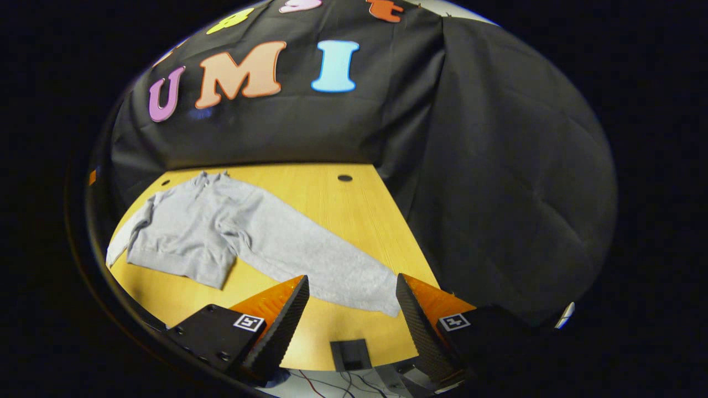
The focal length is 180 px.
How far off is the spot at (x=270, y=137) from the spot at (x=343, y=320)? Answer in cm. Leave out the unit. 69.6
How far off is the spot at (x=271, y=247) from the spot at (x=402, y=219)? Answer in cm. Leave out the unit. 34.7
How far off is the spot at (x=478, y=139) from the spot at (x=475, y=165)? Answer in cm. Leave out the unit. 11.9
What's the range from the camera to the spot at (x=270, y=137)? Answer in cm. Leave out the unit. 59.3
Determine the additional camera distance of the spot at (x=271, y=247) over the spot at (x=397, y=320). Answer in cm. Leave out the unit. 10.7
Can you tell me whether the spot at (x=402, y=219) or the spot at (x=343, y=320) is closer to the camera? spot at (x=343, y=320)
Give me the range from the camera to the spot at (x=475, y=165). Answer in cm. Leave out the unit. 54.7
